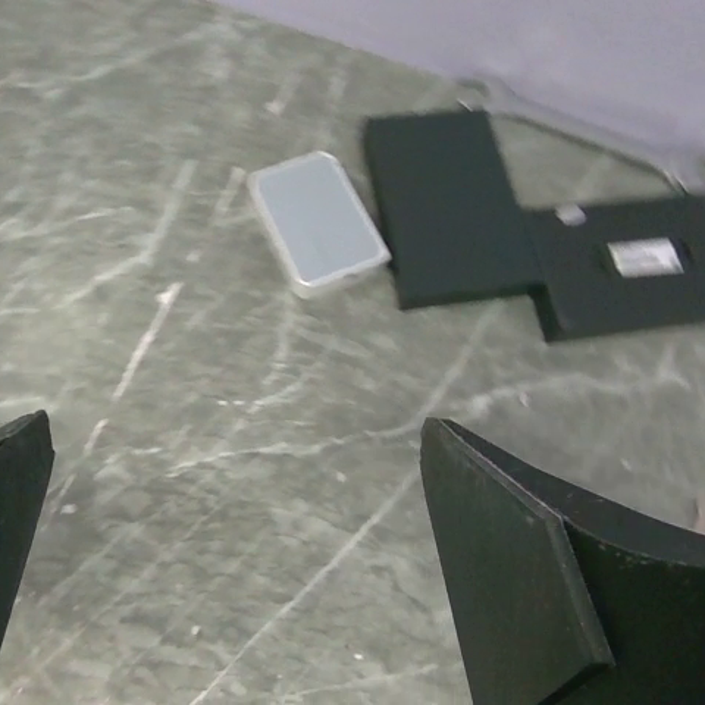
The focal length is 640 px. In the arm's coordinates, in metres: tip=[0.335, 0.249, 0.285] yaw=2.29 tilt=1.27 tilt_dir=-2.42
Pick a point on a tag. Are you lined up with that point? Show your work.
Tag: pixel (645, 257)
Going straight down, the gripper lands at: (268, 548)
Gap right in the image ≈ 0.272 m
Gap up in the image ≈ 0.197 m
Image right, in the arm's axes = (cos(yaw), sin(yaw)) = (cos(2.29), sin(2.29)) = (-0.659, 0.752)
Image up, in the arm's axes = (-sin(yaw), cos(yaw)) = (-0.752, -0.659)
Move = gap right * image right + gap up * image up = 0.272 * (-0.659, 0.752) + 0.197 * (-0.752, -0.659) = (-0.327, 0.075) m
Target = tip + move = (0.335, 0.249) + (-0.327, 0.075) = (0.008, 0.324) m
Length of the move = sqrt((-0.327)^2 + 0.075^2) = 0.335 m
Lined up (within 0.02 m)? 0.335 >= 0.02, so no
